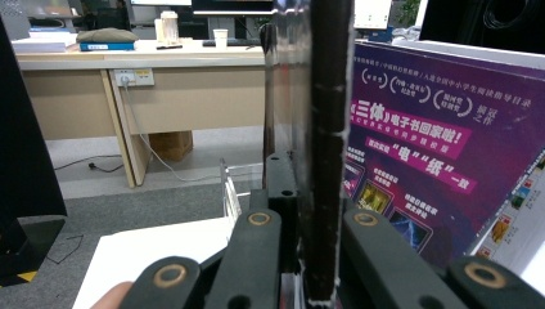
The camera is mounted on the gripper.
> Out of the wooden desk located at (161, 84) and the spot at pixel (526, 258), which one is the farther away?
wooden desk located at (161, 84)
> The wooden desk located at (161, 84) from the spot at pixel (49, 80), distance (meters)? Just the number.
0.483
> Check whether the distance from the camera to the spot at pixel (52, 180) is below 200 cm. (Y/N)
Y
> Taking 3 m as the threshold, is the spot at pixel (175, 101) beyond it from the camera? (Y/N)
N
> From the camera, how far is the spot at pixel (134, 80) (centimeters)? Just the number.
135.8
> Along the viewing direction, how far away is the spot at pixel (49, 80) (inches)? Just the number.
50.0
